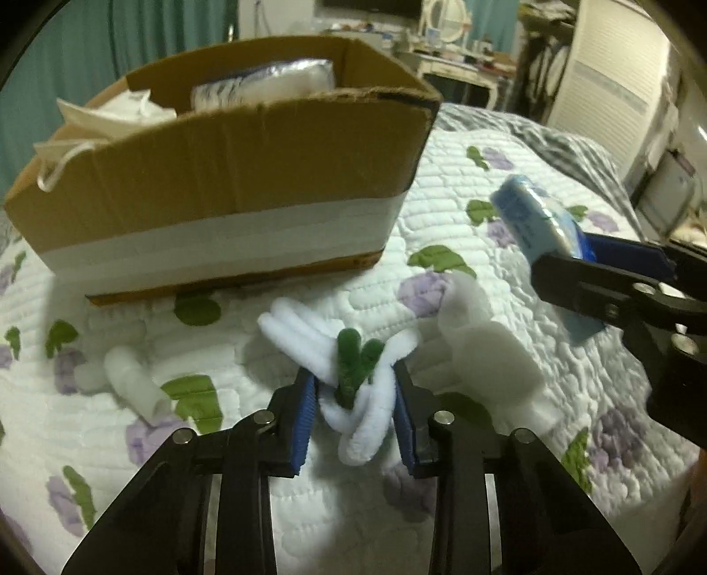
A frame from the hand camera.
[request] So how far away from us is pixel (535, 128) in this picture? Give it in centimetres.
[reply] The estimated depth of pixel (535, 128) from the camera is 29.6 cm.
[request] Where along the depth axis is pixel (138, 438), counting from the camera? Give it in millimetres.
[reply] Pixel (138, 438) sits 98 mm from the camera.
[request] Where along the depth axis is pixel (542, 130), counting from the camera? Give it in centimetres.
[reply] From the lens, pixel (542, 130) is about 28.5 cm away.
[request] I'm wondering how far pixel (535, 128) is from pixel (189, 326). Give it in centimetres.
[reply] The 3D distance between pixel (189, 326) and pixel (535, 128) comes to 50.7 cm.
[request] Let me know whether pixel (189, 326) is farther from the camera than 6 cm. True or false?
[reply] true
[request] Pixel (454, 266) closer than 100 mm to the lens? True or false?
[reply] false
